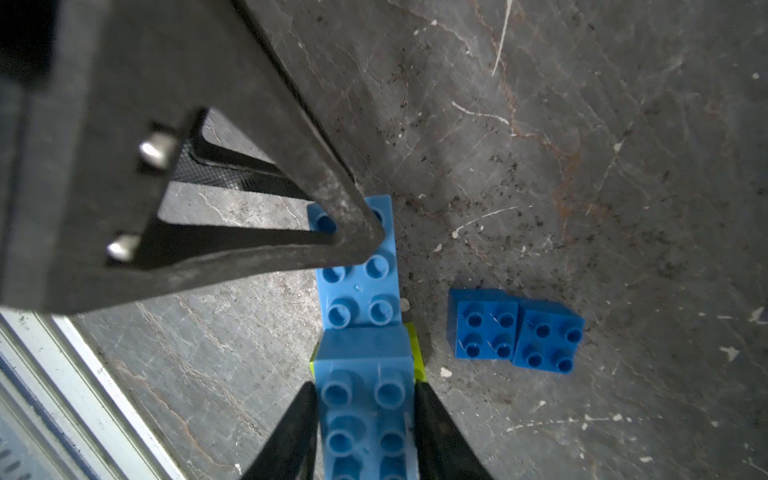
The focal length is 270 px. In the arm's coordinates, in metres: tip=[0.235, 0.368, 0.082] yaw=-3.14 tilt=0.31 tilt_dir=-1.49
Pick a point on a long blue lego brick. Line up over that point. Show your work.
Long blue lego brick: at (358, 291)
Going straight down, the gripper lands at: (372, 394)
Gap right in the picture ≈ -0.006 m
Gap up in the picture ≈ 0.032 m
Picture right, in the arm's axes = (cos(yaw), sin(yaw)) = (cos(-3.14), sin(-3.14)) = (-1.000, -0.002)
Picture up, in the arm's axes = (-sin(yaw), cos(yaw)) = (0.002, -1.000)
Move = gap right × picture right + gap up × picture up = -0.006 × (-1.000, -0.002) + 0.032 × (0.002, -1.000) = (0.006, -0.032) m
Target = tip + move = (0.235, 0.368) + (0.006, -0.032) = (0.241, 0.336) m
Length of the move = √(0.006² + (-0.032)²) = 0.033 m
Already lined up (within 0.02 m)? 0.033 ≥ 0.02, so no
